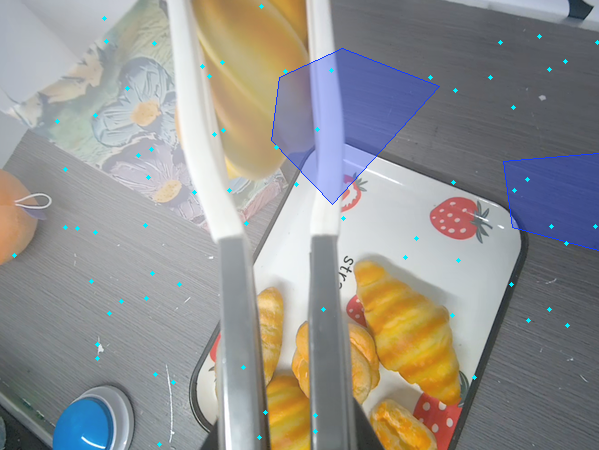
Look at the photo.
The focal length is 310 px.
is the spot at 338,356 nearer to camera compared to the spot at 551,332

Yes.

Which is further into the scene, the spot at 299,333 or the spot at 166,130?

The spot at 299,333.

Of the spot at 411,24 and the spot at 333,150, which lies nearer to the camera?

The spot at 333,150.

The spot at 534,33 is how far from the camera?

16.3 inches.

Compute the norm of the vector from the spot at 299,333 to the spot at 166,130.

8.5 inches.

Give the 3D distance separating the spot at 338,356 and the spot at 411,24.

19.7 inches.

